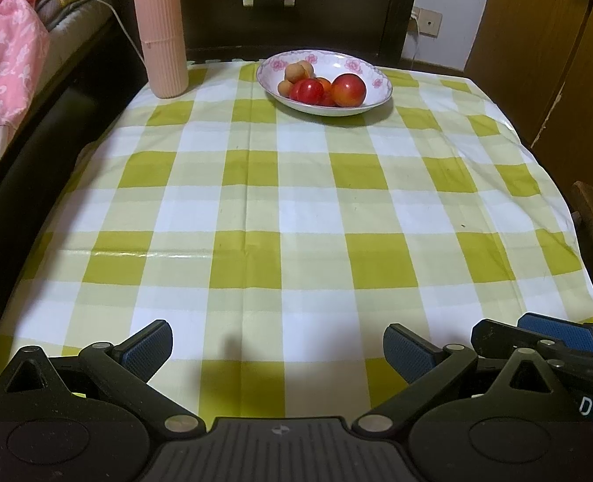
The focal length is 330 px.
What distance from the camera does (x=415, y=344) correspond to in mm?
115

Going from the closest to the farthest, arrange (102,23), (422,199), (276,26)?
(422,199) < (102,23) < (276,26)

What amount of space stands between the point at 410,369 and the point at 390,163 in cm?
27.8

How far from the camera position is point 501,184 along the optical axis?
13.47 inches

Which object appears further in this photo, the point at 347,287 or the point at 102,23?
the point at 102,23

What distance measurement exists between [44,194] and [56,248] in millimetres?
102

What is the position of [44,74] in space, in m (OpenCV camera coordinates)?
(-0.300, -0.205, 0.270)

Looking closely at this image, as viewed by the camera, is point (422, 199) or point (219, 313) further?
point (422, 199)

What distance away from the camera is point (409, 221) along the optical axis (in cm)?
29.9

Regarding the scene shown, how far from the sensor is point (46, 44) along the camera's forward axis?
0.745 feet

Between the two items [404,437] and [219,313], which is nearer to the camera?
[404,437]

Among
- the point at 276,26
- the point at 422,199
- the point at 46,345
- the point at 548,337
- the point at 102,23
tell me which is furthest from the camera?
the point at 276,26

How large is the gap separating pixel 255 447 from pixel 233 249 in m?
0.220

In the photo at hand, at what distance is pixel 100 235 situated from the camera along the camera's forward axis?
0.859 feet

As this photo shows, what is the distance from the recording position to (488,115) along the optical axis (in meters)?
0.423

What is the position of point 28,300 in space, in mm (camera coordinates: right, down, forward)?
(-233, 51, 213)

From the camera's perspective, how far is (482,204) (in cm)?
32.0

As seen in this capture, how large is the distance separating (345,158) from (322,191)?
0.061 metres

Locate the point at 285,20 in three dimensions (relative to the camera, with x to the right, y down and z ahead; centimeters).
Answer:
(-1.6, -40.6, 50.6)

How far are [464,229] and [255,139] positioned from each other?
245mm

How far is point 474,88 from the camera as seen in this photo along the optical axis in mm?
473

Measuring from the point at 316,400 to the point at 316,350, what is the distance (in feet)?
0.116

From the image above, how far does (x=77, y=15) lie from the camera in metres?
0.311
